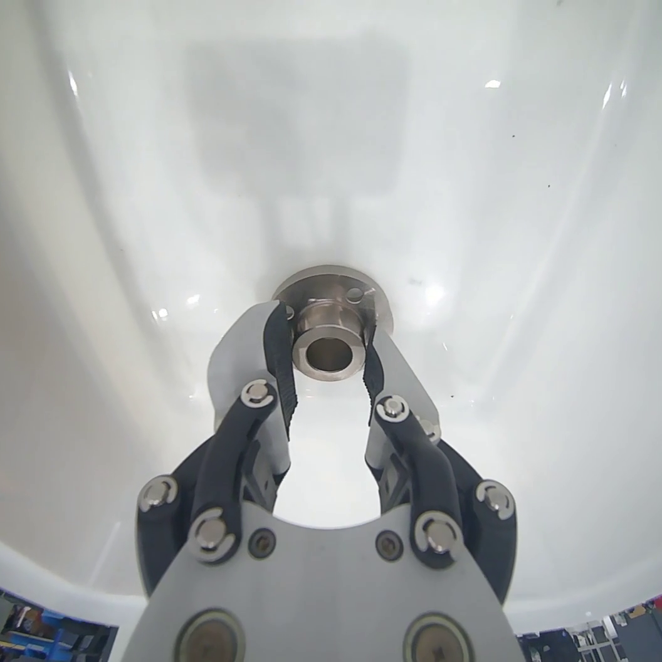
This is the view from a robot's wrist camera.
[request] Can the hand, opened 0.02m, get around the round metal flange at x=334, y=306? Reply YES or NO.
[reply] NO
